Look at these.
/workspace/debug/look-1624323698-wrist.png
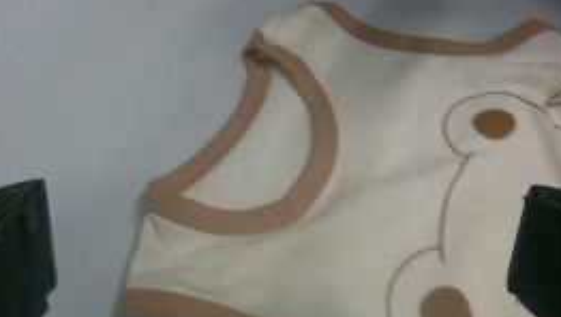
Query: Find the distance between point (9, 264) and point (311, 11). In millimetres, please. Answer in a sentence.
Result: A string stretched from point (9, 264) to point (311, 11) would measure 259 millimetres.
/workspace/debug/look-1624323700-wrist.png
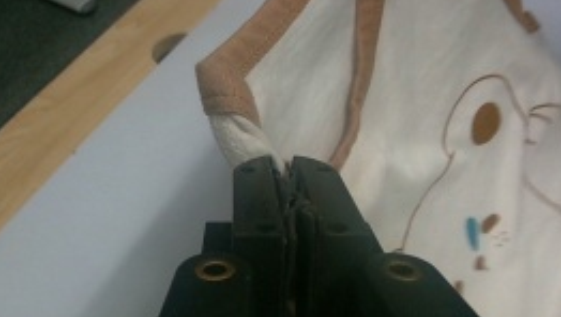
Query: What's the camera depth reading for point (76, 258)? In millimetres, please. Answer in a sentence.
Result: From the look of it, point (76, 258) is 298 millimetres from the camera.
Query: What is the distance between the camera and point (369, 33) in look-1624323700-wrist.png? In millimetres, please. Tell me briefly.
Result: The depth of point (369, 33) in look-1624323700-wrist.png is 189 millimetres.
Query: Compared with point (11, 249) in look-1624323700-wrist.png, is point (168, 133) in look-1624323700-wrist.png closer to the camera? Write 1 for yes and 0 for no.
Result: 0
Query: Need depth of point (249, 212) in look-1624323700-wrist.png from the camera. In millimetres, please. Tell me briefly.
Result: The depth at point (249, 212) in look-1624323700-wrist.png is 89 millimetres.
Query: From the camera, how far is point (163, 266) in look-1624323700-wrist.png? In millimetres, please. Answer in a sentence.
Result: Point (163, 266) in look-1624323700-wrist.png has a depth from the camera of 294 millimetres.
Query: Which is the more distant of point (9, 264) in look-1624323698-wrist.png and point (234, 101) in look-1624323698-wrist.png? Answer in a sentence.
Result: Depth comparison of point (9, 264) in look-1624323698-wrist.png and point (234, 101) in look-1624323698-wrist.png: the farther is point (234, 101) in look-1624323698-wrist.png.
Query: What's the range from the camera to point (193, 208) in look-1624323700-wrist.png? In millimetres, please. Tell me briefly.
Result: The depth at point (193, 208) in look-1624323700-wrist.png is 319 millimetres.
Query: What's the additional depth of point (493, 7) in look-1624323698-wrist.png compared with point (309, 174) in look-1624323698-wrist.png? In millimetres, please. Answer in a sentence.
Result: Depth-wise, point (493, 7) in look-1624323698-wrist.png exceeds point (309, 174) in look-1624323698-wrist.png by 97 millimetres.
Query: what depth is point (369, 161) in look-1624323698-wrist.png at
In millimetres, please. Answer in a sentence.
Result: The estimated depth of point (369, 161) in look-1624323698-wrist.png from the camera is 236 millimetres.
